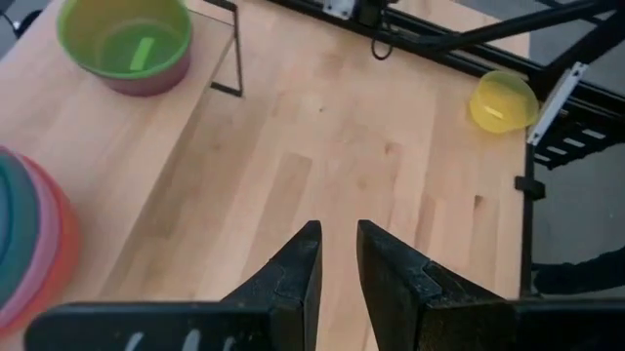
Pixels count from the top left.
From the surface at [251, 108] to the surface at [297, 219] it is 0.198 metres.
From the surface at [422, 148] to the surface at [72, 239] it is 0.494 metres.
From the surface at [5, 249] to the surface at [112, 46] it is 0.236 metres.
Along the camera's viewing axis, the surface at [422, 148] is 0.549 metres out.
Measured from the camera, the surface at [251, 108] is 0.518 metres away.
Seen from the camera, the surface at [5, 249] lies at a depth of 0.172 metres.
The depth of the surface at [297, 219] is 0.471 metres.
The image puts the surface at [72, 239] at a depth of 0.235 metres.
